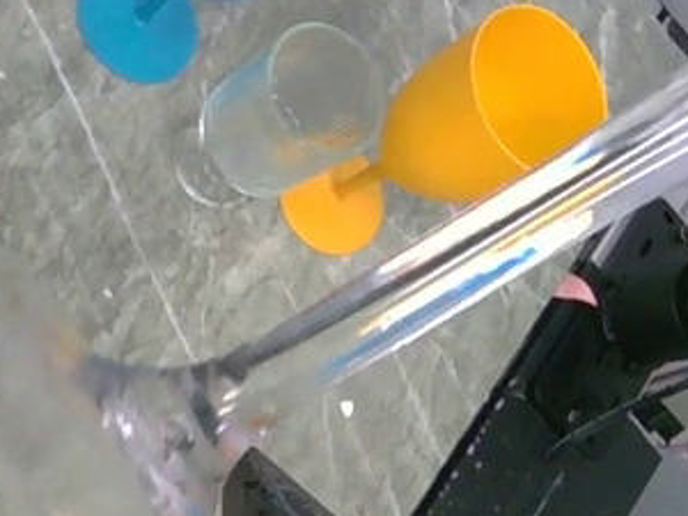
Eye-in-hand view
From this vantage point, how far off is the spot at pixel [145, 342]? I need it in cm.
Answer: 52.9
Compared with the spot at pixel [30, 12], is the spot at pixel [611, 92] farther from the camera? Write 1 for yes and 0 for no.
Answer: 1
distance from camera to the spot at pixel [202, 225]? I need it in cm.
Answer: 56.7
Let me know the depth of the spot at pixel [613, 8]. I need it in cm.
Answer: 81.5
